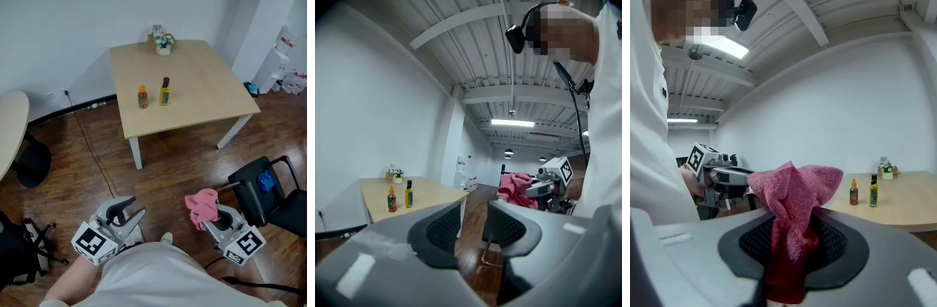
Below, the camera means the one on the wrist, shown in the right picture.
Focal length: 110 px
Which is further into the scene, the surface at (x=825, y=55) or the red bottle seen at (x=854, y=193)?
surface at (x=825, y=55)
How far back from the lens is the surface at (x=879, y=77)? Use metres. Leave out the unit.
0.883
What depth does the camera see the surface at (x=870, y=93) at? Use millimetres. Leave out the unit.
1002
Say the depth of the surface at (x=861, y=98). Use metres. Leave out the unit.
1.085
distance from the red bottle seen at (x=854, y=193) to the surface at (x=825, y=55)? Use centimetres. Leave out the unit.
193.4
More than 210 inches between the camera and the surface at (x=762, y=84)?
no
